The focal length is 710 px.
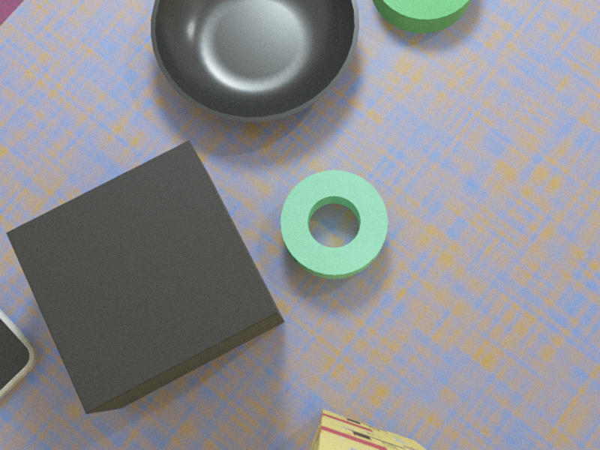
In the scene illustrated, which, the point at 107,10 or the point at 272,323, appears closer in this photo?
the point at 272,323

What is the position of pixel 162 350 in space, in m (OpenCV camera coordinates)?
(-0.071, 0.065, 0.371)

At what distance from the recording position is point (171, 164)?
0.392 metres

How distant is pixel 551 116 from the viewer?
458mm

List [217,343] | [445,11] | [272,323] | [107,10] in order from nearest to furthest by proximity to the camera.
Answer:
[217,343] → [272,323] → [445,11] → [107,10]

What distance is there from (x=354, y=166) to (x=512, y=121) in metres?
0.106

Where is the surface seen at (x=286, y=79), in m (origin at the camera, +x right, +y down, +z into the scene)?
(-0.009, -0.095, 0.465)

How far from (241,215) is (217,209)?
0.067 metres

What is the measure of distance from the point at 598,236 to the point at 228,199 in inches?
9.11

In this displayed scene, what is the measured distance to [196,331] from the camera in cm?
37.3

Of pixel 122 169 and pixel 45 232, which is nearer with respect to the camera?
pixel 45 232

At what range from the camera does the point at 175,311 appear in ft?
1.231

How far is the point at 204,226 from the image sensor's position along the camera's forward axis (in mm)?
384

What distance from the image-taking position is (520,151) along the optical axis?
0.454 meters

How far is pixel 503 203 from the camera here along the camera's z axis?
1.467 ft

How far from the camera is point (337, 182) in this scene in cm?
43.4

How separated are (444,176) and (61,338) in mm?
247

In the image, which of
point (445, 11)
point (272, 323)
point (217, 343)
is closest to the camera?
point (217, 343)

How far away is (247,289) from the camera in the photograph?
376 mm

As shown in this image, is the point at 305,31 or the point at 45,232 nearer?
the point at 45,232

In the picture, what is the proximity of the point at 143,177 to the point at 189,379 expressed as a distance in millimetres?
128

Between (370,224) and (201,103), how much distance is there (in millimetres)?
129

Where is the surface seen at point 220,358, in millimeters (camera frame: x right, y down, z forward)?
(-48, 81, 434)
